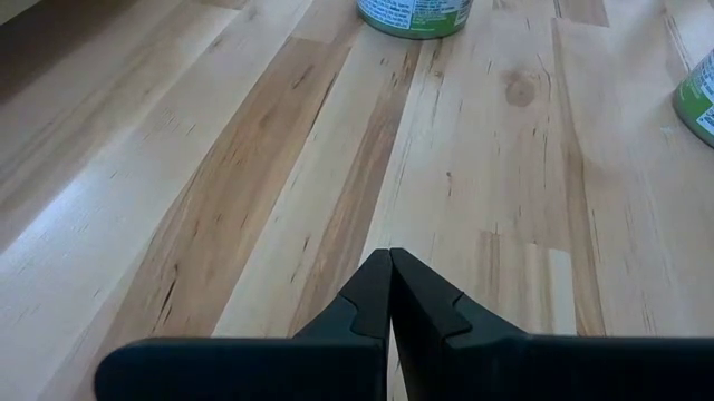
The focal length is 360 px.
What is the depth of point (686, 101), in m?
0.21
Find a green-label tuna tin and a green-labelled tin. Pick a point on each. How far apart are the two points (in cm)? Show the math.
Green-label tuna tin: pixel (409, 18), depth ≈ 23.2 cm
Green-labelled tin: pixel (693, 100), depth ≈ 20.2 cm
Offset in the image plane ≈ 16.8 cm
Depth offset = 23.2 − 20.2 = 3.0 cm
Straight-line distance = √(offset in the image plane² + depth offset²) = √(16.8² + 3.0²) = 17.1 cm
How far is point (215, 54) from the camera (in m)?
0.23
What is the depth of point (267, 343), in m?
0.04
